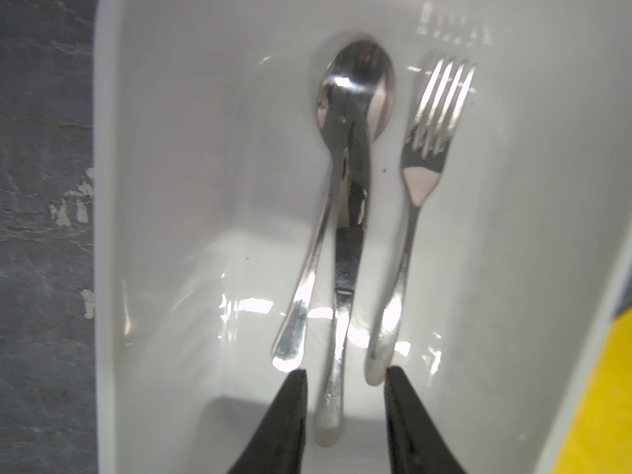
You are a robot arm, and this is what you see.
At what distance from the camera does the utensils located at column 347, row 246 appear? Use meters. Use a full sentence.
The z-distance from the camera to the utensils located at column 347, row 246 is 0.145 meters.
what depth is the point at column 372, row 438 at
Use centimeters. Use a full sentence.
The point at column 372, row 438 sits 17.3 centimeters from the camera.
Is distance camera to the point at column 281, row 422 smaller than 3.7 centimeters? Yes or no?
No.
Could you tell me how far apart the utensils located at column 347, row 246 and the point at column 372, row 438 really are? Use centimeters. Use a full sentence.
The straight-line distance between the utensils located at column 347, row 246 and the point at column 372, row 438 is 12.3 centimeters.
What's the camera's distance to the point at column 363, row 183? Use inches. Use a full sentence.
Looking through the camera, the point at column 363, row 183 is about 5.4 inches away.
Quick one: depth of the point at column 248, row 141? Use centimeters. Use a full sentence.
Relative to the camera, the point at column 248, row 141 sits at a depth of 13.7 centimeters.
